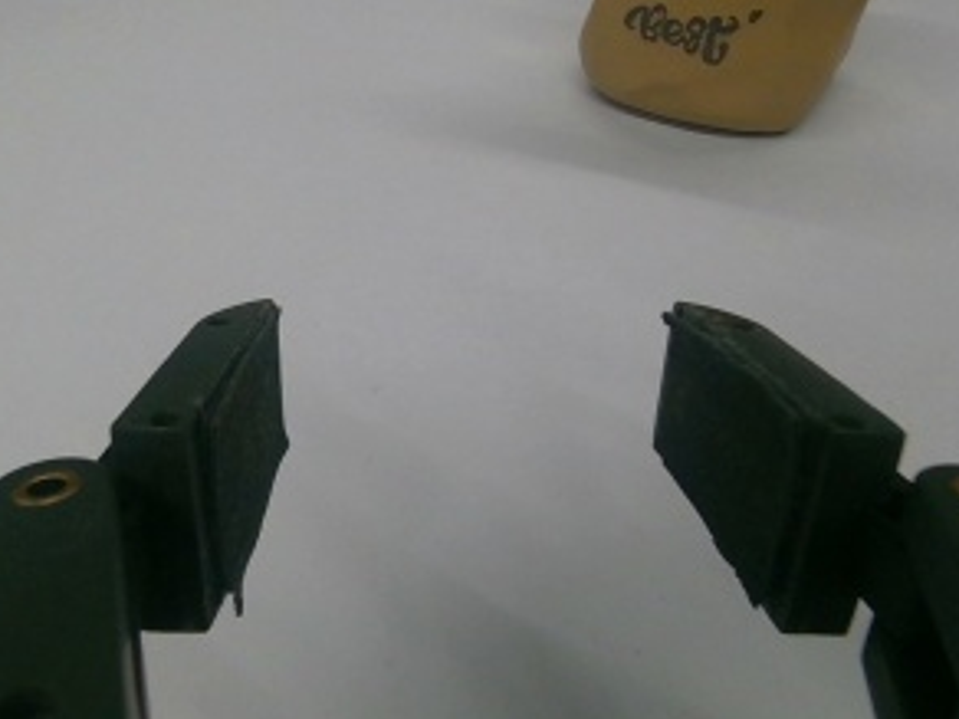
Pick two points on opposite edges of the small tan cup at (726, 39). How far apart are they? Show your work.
Actual size ≈ 7.7 cm
Edges: (582, 39), (848, 39)
Size in the image = 848 - 582 = 266 px
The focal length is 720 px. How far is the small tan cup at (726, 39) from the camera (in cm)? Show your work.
Depth = focal length × actual size / size in the image = 720 × 7.7 / 266 = 20.8 cm
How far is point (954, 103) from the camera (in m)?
0.223
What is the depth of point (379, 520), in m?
0.151
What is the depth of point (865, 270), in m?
0.181
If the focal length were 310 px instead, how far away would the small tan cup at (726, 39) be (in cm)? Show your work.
Depth = focal length × actual size / size in the image = 310 × 7.7 / 266 = 9.0 cm
